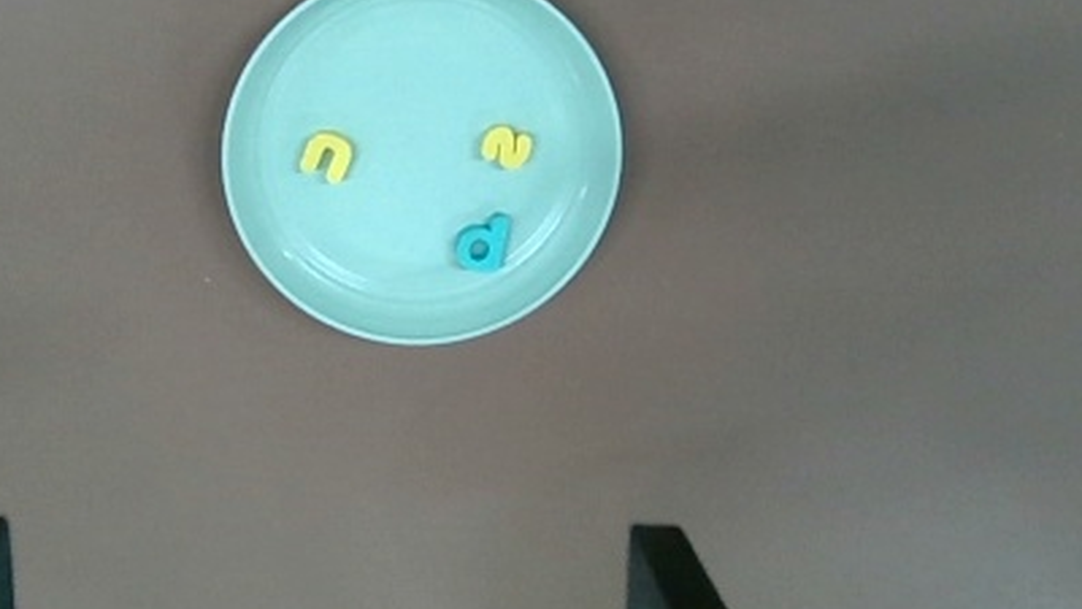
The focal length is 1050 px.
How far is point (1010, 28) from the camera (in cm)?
53.6
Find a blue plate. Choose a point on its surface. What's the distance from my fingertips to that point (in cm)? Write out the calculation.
Where the fingertips would meet: at (329, 548), depth ≈ 16.4 cm
Blue plate: at (426, 120), depth ≈ 53.4 cm
Ahead = object depth - fingertip depth = 53.4 - 16.4 = 37.0 cm
Right of the fingertips ≈ 2.5 cm
Down from the fingertips ≈ -8.3 cm
Distance = sqrt(ahead^2 + right^2 + down^2) = sqrt(37.0^2 + 2.5^2 + (-8.3)^2) = 38.0 cm
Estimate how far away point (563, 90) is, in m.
0.525
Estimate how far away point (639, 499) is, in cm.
61.2
